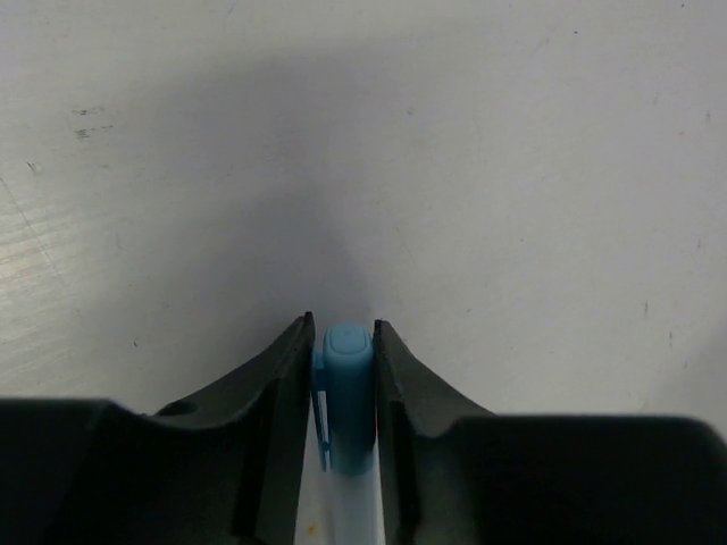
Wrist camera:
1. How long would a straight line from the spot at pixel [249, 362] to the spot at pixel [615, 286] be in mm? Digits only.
202
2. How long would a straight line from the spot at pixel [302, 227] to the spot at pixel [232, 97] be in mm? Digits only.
44
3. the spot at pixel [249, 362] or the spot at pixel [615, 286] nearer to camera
spot at pixel [249, 362]
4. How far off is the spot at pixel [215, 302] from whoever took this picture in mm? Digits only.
135
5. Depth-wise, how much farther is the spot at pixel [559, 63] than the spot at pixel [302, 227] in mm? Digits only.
44
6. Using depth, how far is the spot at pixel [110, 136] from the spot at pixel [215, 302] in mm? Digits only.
53
